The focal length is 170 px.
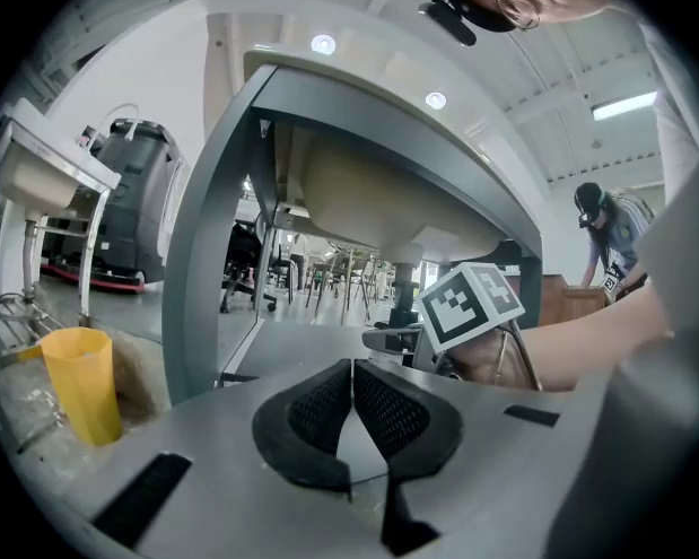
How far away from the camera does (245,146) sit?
105 millimetres

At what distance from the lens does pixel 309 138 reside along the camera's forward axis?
191 millimetres

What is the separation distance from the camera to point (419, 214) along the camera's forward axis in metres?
0.241

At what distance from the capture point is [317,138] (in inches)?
7.10

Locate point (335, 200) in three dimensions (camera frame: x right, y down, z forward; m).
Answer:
(-0.021, -0.121, 0.246)

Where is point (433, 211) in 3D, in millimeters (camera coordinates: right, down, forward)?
(127, -104, 235)

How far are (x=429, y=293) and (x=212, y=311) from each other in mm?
201

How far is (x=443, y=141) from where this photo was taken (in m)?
0.146

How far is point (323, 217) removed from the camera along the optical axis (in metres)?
0.294

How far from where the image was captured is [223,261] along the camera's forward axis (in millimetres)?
126

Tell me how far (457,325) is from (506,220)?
0.233m

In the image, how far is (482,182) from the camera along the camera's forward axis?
18.0 centimetres

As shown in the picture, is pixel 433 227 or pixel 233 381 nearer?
pixel 233 381

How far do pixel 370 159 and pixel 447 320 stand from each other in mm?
194

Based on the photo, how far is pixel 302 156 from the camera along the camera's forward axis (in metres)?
0.231

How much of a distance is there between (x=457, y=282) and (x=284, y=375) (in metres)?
0.157

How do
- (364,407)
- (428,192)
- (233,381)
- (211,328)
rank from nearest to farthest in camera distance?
(364,407), (211,328), (233,381), (428,192)

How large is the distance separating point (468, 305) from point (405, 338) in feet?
0.284

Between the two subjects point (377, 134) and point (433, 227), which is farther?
point (433, 227)

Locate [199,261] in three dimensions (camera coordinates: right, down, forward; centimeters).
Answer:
(-9.4, -1.1, 8.7)

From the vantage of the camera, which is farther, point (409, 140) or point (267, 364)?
point (267, 364)

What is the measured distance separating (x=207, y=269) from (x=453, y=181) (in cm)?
24.8

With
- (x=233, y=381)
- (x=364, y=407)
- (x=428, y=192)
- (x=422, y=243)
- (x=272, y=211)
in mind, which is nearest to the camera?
(x=364, y=407)
